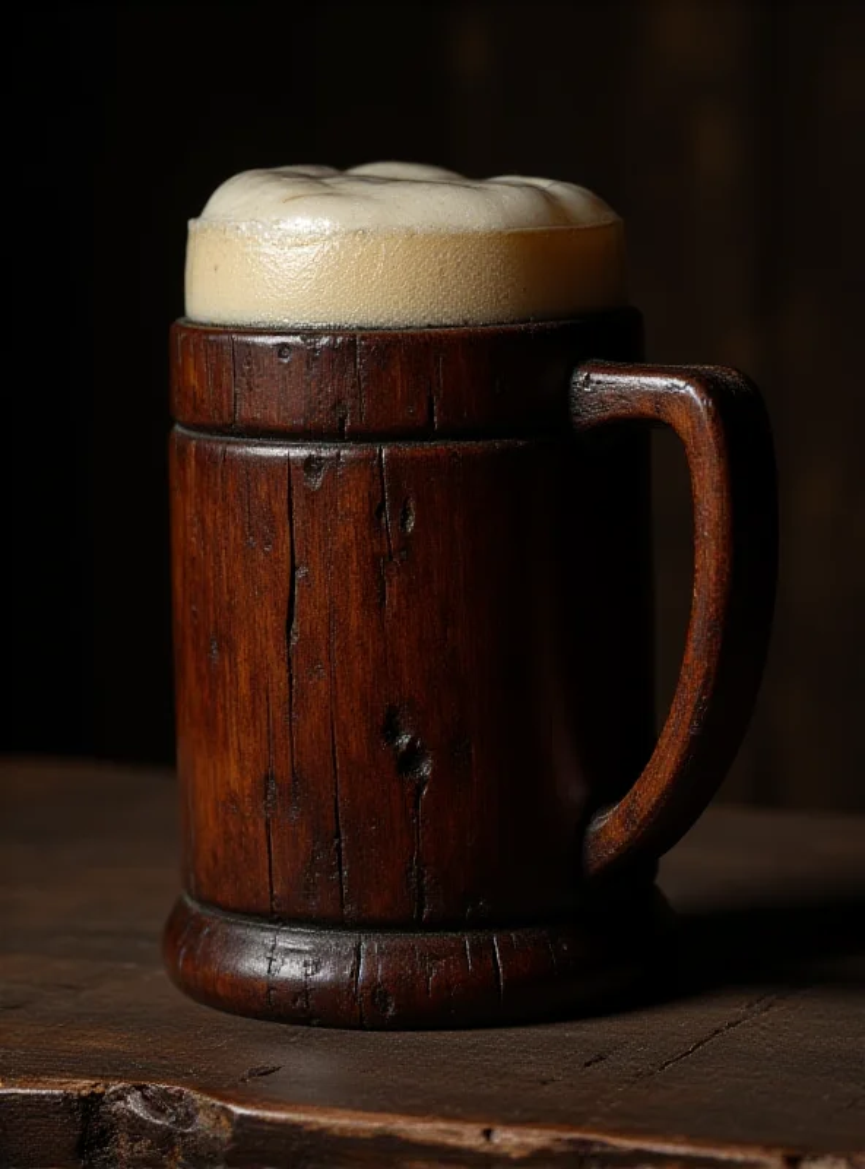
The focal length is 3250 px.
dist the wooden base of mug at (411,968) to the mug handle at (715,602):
11.2 cm
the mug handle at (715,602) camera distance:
72.6 cm
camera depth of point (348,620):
74.4 cm
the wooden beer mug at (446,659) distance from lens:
74.3 cm
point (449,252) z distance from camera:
73.5 cm
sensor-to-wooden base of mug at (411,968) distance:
75.1 cm
